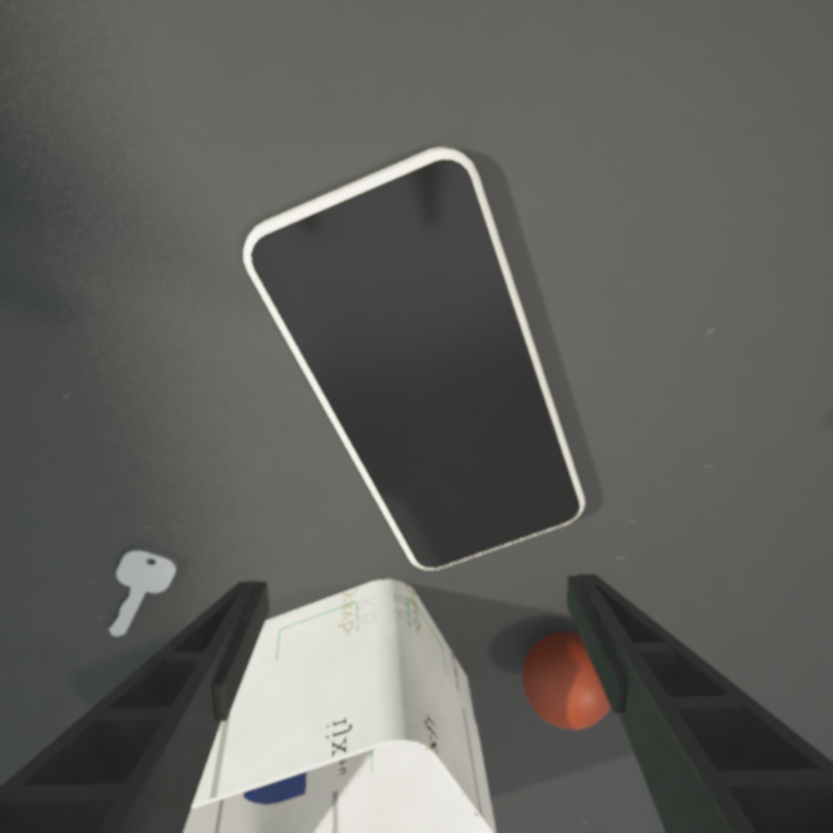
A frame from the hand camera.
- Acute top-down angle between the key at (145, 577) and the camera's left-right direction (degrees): 60
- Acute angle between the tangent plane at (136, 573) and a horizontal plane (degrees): 0
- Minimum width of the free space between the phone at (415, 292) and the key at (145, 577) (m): 0.092
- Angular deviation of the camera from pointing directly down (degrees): 32
